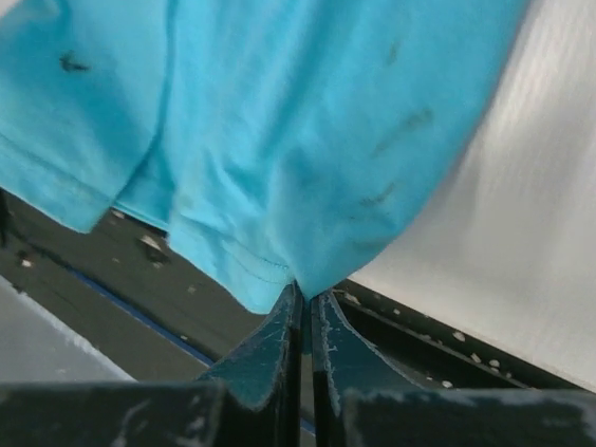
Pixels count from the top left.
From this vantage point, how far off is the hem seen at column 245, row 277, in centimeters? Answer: 17.8
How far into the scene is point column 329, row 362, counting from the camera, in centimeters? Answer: 8.4
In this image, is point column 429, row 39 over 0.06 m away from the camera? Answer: Yes
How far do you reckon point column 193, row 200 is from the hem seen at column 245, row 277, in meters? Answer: 0.041
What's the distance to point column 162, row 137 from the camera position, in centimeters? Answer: 20.6
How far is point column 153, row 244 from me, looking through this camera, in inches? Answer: 9.8
